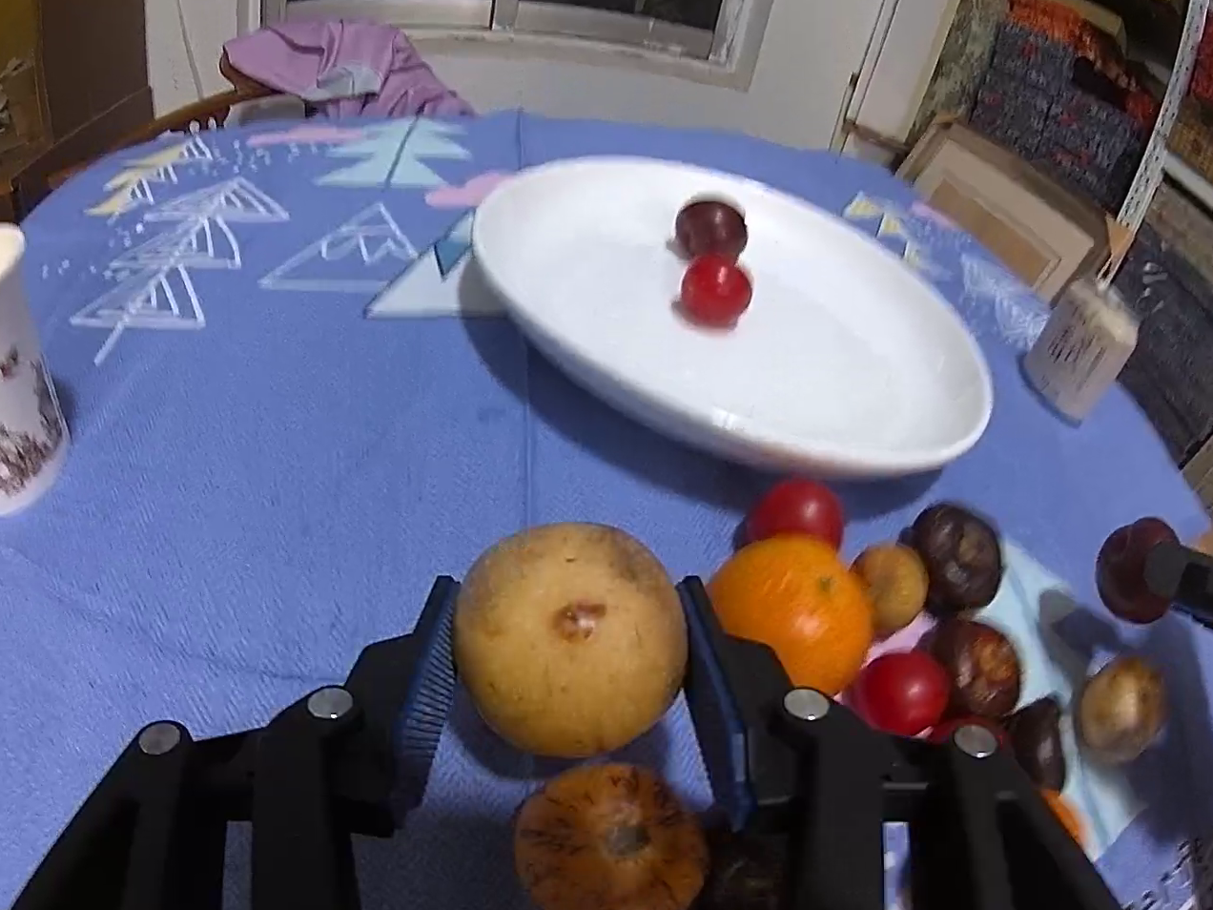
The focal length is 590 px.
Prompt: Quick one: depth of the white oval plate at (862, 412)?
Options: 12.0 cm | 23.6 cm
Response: 23.6 cm

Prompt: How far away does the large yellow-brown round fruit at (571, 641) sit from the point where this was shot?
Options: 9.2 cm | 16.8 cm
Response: 9.2 cm

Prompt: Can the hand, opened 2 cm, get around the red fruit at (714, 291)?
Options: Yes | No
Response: No

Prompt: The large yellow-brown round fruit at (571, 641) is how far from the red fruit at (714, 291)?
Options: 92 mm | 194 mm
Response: 194 mm

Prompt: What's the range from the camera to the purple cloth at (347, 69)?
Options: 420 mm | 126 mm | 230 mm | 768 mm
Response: 768 mm

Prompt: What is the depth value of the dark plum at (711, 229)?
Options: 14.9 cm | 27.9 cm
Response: 27.9 cm

